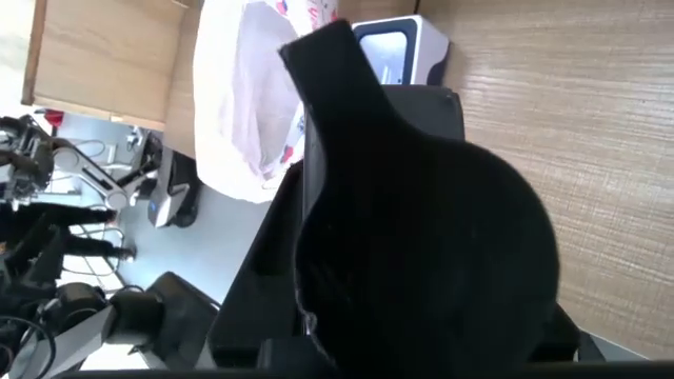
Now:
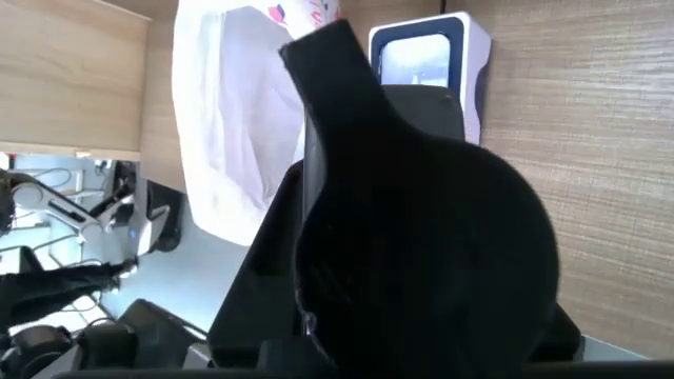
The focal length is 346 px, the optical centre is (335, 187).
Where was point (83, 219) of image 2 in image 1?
[111, 187]
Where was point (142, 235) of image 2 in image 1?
[161, 208]
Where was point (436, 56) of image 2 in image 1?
[397, 50]
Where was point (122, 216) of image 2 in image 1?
[146, 189]
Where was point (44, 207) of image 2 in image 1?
[78, 172]
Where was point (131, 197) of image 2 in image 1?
[155, 172]
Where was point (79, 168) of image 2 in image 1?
[113, 143]
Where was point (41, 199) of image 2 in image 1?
[77, 164]
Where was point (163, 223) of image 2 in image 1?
[182, 200]
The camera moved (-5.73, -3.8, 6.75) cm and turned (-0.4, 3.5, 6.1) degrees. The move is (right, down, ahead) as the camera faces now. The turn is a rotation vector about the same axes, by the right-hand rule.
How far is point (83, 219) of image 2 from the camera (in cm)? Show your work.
Match in image 1: (111, 187)
Lens distortion: small
Corrected for the turn = (111, 187) rotated by (0.4, -3.5, -6.1) degrees = (81, 211)
Shift in y = 211 - 219 = -8 px, too small to triangulate
Depth by eye ≈ 190.6 cm
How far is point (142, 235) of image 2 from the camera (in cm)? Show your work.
Match in image 1: (161, 208)
Lens distortion: small
Corrected for the turn = (161, 208) rotated by (0.4, -3.5, -6.1) degrees = (137, 226)
Shift in y = 226 - 235 = -9 px, too small to triangulate
Depth by eye ≈ 197.2 cm
